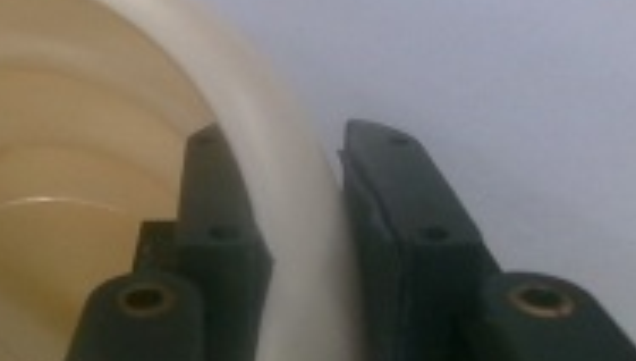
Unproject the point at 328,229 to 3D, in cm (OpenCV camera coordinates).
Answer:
(0.1, 0.6, 8.7)

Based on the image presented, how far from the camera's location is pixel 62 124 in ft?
0.515

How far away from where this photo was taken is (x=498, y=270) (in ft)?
0.267

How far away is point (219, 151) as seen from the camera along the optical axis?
9.5 centimetres

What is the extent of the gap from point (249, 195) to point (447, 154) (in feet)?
0.420

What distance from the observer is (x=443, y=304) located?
78 mm

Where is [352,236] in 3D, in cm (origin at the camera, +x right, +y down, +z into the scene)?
(0.4, 0.7, 9.0)

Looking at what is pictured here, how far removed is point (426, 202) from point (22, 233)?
11.3cm

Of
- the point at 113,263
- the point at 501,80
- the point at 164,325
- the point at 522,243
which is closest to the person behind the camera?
the point at 164,325

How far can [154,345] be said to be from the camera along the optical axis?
0.065 metres

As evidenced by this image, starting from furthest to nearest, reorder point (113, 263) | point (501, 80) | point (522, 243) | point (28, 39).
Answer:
point (501, 80) > point (522, 243) > point (113, 263) > point (28, 39)

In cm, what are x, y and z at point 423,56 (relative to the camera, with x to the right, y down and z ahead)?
(3.0, -3.7, 22.0)

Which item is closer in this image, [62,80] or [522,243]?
[62,80]

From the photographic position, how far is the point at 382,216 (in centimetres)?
8.4

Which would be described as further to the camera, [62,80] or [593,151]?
[593,151]

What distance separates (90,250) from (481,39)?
130mm

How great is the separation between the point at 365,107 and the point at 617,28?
87 millimetres

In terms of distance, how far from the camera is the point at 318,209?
0.087 metres

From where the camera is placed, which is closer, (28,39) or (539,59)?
(28,39)

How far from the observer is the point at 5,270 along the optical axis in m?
0.162

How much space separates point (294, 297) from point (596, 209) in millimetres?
147

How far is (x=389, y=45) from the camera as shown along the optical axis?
219mm
